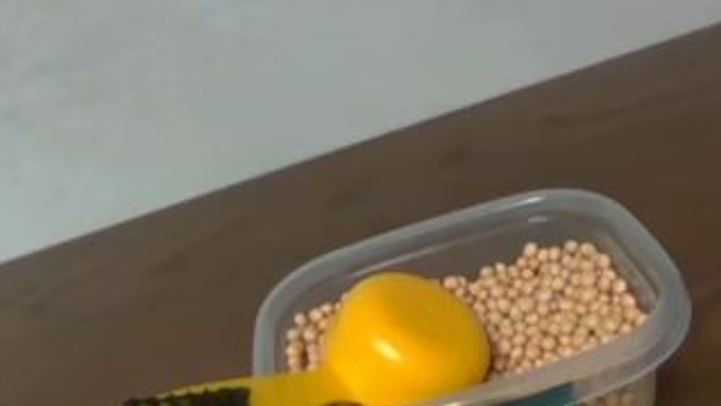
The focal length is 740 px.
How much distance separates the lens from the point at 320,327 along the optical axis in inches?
12.37

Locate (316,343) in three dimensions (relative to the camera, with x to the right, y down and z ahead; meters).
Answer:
(-0.019, 0.060, 0.307)

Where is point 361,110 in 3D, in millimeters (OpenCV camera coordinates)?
(0, -75, 612)

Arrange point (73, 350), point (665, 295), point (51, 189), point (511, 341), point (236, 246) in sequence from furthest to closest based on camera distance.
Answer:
point (51, 189)
point (236, 246)
point (73, 350)
point (511, 341)
point (665, 295)

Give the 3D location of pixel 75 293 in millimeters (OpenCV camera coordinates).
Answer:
(-213, 68, 540)

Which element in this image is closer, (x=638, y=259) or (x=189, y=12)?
(x=638, y=259)

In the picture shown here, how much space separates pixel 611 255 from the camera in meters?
0.298

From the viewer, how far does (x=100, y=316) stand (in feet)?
1.643

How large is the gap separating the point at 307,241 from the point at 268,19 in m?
0.181

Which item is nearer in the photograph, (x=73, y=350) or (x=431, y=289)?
(x=431, y=289)

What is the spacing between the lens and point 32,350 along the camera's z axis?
0.488m

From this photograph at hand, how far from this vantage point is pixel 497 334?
30.7 centimetres

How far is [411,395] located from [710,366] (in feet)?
0.459

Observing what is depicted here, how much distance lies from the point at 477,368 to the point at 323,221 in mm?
267

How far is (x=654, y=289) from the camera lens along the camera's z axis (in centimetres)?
26.1

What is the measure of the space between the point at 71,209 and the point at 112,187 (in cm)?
4.2

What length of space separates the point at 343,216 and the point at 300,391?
0.899 feet

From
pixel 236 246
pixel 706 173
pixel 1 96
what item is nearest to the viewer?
pixel 706 173

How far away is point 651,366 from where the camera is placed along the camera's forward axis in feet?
0.772

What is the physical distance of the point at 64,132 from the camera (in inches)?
23.18

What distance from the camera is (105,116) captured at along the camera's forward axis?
1.927 feet

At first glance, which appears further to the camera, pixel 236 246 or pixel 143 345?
pixel 236 246

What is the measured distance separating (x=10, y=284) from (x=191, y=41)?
0.247m
